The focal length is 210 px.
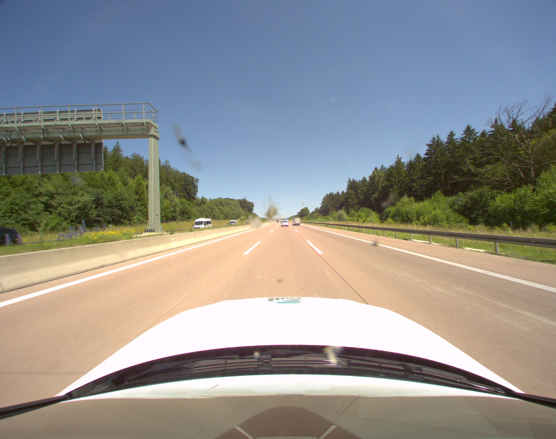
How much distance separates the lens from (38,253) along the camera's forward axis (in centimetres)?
562

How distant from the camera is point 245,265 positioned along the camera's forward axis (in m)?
7.17

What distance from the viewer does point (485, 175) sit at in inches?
1707

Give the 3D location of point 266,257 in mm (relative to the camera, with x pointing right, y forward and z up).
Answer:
(-628, 8524, -1587)

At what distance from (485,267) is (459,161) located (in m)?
66.9

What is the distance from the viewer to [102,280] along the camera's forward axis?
5624 mm

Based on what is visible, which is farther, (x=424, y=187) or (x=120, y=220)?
(x=424, y=187)

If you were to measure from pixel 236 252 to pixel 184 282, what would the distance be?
15.5 ft

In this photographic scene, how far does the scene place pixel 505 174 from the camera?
40.3 meters

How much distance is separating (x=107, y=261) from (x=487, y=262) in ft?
43.0

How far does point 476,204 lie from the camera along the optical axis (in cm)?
3665

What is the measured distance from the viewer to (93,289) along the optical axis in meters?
4.87

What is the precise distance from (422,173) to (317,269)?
71.1 metres

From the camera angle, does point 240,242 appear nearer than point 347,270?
No

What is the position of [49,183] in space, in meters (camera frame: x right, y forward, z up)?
(-39.38, 35.31, 5.85)

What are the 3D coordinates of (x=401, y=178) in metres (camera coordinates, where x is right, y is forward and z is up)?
(44.79, 77.81, 14.70)

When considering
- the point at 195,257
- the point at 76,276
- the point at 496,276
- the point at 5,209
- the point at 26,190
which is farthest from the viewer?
the point at 26,190

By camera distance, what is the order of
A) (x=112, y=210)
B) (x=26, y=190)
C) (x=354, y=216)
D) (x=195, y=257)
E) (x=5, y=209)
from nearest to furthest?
1. (x=195, y=257)
2. (x=5, y=209)
3. (x=26, y=190)
4. (x=112, y=210)
5. (x=354, y=216)

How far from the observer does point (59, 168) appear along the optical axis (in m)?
13.4

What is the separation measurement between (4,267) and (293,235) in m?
17.0

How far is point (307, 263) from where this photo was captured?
7233mm

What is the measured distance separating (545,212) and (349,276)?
1183 inches

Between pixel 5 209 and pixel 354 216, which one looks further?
pixel 354 216
